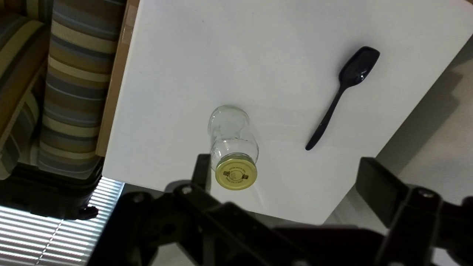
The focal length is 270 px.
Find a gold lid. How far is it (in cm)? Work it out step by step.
Location: (235, 171)
Endpoints: (215, 171), (256, 171)
Size in the image = 256 − 215 = 41 px
Real size ≈ 6.3 cm
Distance from the camera = focal length × real size ÷ size in the image = 270 × 6.3 ÷ 41 = 41.5 cm
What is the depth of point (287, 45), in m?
0.51
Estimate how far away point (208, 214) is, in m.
0.09
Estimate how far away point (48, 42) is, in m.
0.61
